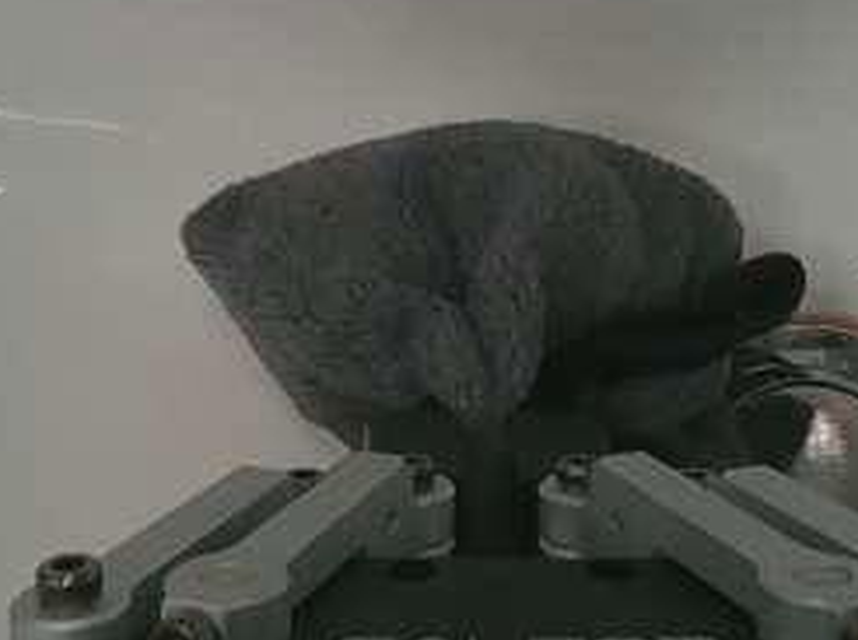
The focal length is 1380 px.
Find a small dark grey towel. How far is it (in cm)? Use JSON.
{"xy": [439, 264], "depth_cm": 21.6}
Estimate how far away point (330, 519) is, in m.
0.141
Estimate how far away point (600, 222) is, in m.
0.224
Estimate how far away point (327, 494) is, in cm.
14.8
